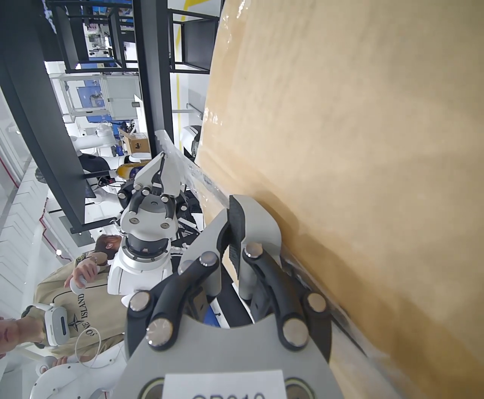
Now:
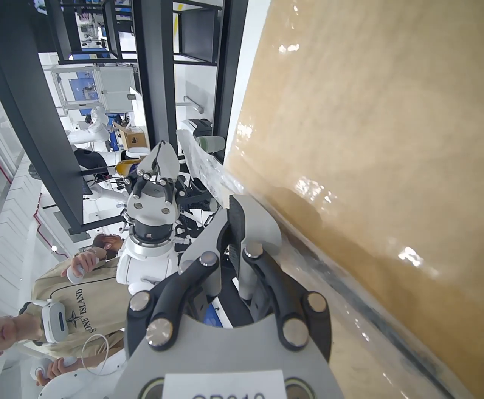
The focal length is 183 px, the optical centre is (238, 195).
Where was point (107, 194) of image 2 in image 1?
[110, 198]
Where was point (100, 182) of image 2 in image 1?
[103, 186]
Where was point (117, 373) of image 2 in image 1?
[112, 369]
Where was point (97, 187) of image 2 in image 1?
[101, 191]
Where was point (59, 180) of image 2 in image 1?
[63, 182]
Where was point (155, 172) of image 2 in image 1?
moved
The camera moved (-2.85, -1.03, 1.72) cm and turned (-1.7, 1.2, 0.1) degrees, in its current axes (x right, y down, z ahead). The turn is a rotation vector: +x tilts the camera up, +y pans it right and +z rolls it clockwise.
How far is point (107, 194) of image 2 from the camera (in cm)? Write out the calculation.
Match in image 1: (110, 198)
Lens distortion: small
Without the rotation = (110, 198) rotated by (1.7, -1.2, -0.1) degrees = (104, 193)
Disparity in x = 104 - 107 = -3 px, too small to triangulate
Estimated depth ~ 131.4 cm
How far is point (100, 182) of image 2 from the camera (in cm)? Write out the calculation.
Match in image 1: (103, 186)
Lens distortion: small
Without the rotation = (103, 186) rotated by (1.7, -1.2, -0.1) degrees = (97, 181)
Disparity in x = 97 - 100 = -3 px, too small to triangulate
Estimated depth ~ 127.0 cm
